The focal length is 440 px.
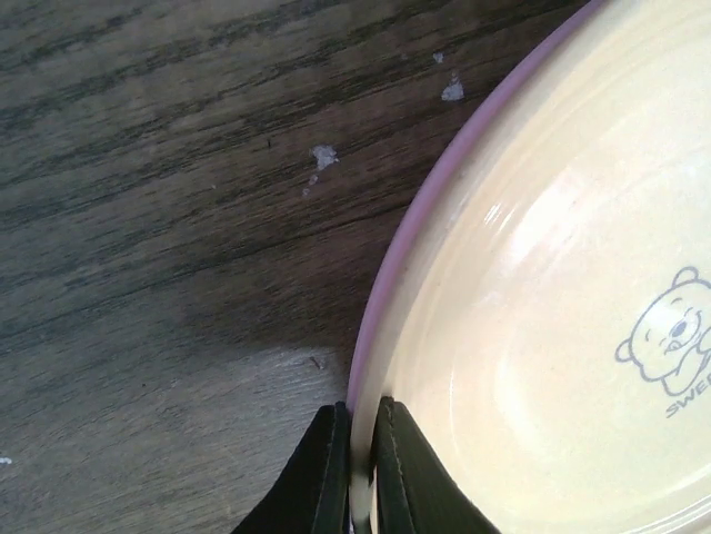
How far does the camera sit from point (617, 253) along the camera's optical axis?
0.367 feet

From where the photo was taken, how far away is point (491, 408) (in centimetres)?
11.8

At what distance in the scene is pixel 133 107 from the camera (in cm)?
8.8

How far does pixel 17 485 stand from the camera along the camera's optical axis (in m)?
0.113

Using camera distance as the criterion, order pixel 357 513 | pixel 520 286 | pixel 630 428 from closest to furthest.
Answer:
pixel 357 513, pixel 520 286, pixel 630 428

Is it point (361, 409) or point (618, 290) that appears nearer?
point (361, 409)

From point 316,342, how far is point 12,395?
0.244ft

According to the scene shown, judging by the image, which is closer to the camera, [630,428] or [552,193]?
[552,193]

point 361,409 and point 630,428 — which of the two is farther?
point 630,428

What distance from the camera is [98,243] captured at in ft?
0.315

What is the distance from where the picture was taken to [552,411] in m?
0.126

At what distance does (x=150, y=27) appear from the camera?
0.276 feet

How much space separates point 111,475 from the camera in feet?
0.384

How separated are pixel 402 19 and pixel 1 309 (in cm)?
11.0

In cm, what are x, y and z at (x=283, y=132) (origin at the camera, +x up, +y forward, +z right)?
(3.0, 9.5, -1.7)

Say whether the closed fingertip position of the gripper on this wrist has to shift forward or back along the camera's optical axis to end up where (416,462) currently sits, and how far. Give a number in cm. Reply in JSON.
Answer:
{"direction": "back", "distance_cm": 3.0}

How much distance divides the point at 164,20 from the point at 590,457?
166 mm

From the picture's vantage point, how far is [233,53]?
0.290 ft

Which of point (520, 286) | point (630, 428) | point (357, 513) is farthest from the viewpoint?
point (630, 428)

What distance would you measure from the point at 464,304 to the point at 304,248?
0.040 m

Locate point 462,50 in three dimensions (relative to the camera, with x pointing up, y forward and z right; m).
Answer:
(0.049, 0.096, 0.023)

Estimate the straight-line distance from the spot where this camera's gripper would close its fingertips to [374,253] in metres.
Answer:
0.041

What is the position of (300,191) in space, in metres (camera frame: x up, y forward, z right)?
(0.018, 0.100, -0.014)

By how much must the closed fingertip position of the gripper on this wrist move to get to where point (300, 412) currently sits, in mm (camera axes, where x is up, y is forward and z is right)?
(-4, 26, -17)

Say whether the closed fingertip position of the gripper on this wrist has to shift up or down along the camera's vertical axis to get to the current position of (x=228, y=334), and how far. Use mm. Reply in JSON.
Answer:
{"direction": "up", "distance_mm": 19}

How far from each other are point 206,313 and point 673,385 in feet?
0.465

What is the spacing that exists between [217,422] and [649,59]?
0.441ft
